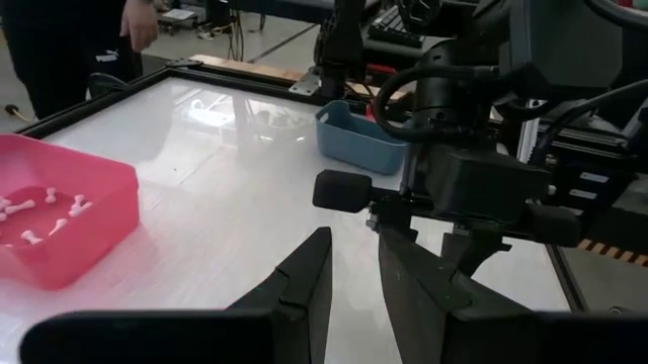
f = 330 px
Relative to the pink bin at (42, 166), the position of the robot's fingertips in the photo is lower.
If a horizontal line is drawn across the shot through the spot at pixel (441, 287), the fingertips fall above it.
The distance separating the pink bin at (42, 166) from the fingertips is 43.6 centimeters.
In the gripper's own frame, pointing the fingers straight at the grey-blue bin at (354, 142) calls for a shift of 2.9 centimeters to the right and 4.9 centimeters down.
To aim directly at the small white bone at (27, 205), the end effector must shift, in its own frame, down.
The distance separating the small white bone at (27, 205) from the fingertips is 42.7 centimeters.
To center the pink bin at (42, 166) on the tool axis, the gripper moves 34.3 centimeters to the left and 5.3 centimeters down.
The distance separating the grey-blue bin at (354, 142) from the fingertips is 37.9 centimeters.
